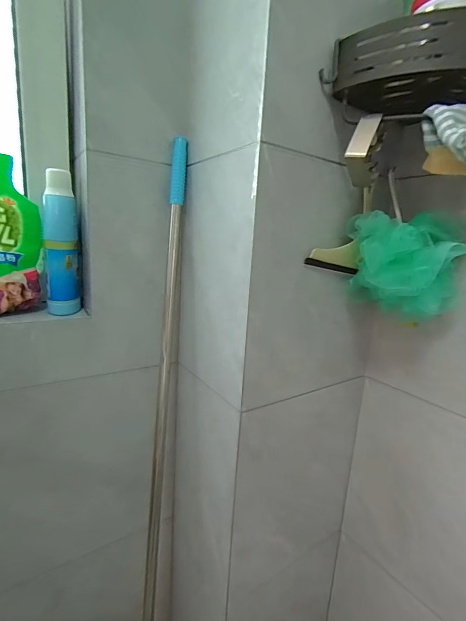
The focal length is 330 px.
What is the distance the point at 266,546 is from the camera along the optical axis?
2.092ft

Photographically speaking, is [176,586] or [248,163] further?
[176,586]

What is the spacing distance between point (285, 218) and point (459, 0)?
0.318 metres

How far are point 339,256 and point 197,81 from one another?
39.8cm

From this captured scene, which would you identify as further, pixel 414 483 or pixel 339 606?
pixel 339 606

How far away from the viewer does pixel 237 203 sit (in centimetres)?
49.3

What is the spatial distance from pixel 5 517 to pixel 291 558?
589 mm

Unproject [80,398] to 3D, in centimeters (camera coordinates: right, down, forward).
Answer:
(-32.2, 18.5, 69.5)

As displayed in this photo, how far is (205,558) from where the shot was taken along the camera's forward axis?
0.665 meters

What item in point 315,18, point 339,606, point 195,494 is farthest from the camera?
point 339,606

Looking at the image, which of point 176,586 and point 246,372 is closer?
point 246,372

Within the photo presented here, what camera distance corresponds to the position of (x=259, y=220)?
0.471 m

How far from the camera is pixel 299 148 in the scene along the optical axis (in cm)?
48.4

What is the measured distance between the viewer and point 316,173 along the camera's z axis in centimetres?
51.1

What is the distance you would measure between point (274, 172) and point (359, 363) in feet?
1.408

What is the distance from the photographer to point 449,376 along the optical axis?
0.578 metres

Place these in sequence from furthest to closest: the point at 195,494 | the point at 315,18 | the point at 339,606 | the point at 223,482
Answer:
1. the point at 339,606
2. the point at 195,494
3. the point at 223,482
4. the point at 315,18

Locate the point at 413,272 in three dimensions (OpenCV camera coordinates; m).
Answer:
(0.262, -0.055, 0.479)

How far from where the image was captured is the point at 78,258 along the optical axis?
608 millimetres

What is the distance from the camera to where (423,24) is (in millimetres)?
415

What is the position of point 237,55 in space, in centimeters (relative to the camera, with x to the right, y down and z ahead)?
(0.6, -37.0, 47.8)

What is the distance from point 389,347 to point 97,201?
61.4cm

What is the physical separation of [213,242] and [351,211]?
0.807ft
